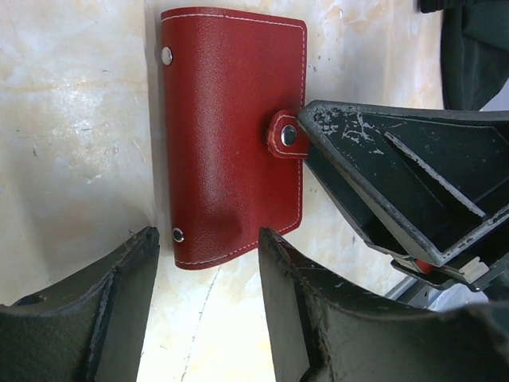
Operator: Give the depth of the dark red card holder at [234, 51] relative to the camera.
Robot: around 5.5 inches
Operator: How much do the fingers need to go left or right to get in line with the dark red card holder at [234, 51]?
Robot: right by 0.5 inches
